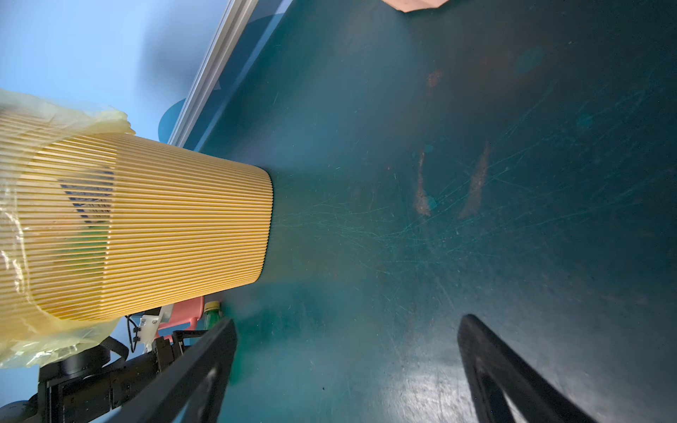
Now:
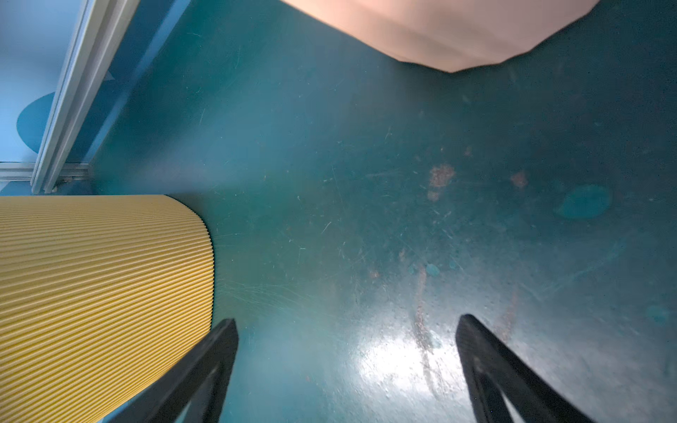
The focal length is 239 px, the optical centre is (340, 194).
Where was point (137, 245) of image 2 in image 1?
[226, 173]
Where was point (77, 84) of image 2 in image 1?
[203, 85]
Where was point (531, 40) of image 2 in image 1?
out of view
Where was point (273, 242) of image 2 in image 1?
[317, 171]
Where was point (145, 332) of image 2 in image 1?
[223, 235]
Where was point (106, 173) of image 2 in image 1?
hidden
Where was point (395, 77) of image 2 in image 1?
[404, 26]
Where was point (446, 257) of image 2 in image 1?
[438, 135]
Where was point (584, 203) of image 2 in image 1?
[528, 61]
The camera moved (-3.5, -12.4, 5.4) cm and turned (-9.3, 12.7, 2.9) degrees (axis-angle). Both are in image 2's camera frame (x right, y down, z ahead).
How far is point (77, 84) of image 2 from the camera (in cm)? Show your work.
In image 1: (203, 85)
Lens distortion: small, but non-square pixels can throw off triangulation
Depth by eye ~ 31.8 cm
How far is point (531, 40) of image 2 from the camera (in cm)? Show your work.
In image 1: out of view, so can't triangulate
Depth by eye ~ 11.0 cm
